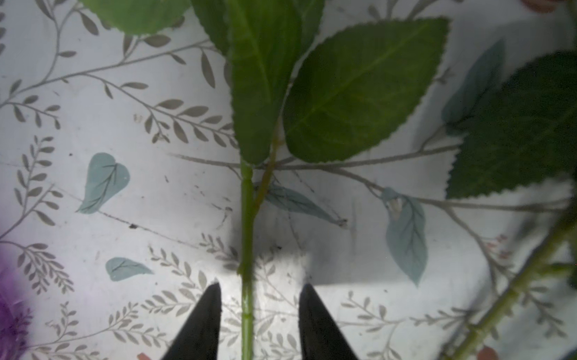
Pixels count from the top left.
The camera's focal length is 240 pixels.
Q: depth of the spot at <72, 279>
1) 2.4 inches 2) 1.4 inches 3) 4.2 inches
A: 3) 4.2 inches
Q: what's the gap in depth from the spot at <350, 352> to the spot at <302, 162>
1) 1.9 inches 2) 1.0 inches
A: 2) 1.0 inches
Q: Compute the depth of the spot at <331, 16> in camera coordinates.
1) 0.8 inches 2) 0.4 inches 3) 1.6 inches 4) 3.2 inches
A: 4) 3.2 inches
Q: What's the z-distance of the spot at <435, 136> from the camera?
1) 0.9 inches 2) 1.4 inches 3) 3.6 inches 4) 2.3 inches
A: 3) 3.6 inches
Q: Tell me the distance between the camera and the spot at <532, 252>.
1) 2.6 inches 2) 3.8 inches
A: 2) 3.8 inches
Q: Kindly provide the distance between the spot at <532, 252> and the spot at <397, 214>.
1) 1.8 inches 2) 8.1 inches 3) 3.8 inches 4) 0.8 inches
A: 1) 1.8 inches
